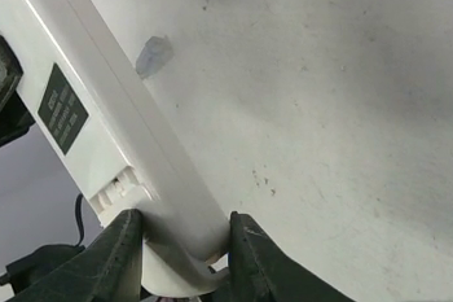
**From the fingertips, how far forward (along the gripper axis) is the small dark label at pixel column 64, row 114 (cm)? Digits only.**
2.4

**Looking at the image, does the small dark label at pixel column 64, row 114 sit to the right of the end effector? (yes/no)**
No.

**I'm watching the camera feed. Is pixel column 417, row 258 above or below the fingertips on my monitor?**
Below.

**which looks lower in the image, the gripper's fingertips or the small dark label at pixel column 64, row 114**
The gripper's fingertips.

